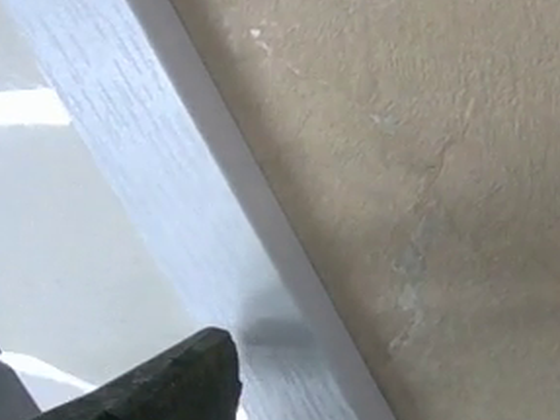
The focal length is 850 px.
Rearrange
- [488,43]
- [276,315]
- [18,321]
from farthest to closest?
[18,321]
[276,315]
[488,43]

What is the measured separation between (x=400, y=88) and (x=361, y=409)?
65 millimetres

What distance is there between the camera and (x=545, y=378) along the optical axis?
16.4 cm

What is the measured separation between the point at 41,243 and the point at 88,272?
11mm

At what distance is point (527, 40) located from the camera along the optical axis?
0.147 m

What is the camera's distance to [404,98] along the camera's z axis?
0.156 meters

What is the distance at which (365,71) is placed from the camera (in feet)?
0.514

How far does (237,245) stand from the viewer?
0.551 feet

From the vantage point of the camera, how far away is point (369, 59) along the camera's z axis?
15.6cm

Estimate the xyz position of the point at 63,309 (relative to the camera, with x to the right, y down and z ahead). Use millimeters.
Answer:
(-43, 21, 188)

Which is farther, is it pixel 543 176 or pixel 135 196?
pixel 135 196

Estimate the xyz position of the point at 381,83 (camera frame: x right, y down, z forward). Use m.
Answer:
(0.019, -0.023, 0.156)

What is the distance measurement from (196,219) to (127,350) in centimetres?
3.6

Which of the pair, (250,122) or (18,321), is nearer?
(250,122)

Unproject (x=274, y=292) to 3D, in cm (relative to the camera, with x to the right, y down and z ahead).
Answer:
(0.0, 1.6, 16.8)

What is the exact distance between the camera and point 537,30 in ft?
0.478

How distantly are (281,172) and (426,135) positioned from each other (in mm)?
29

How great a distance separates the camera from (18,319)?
7.53 inches

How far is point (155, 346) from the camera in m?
0.185

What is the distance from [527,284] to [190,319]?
69 millimetres

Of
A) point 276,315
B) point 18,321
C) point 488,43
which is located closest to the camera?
point 488,43
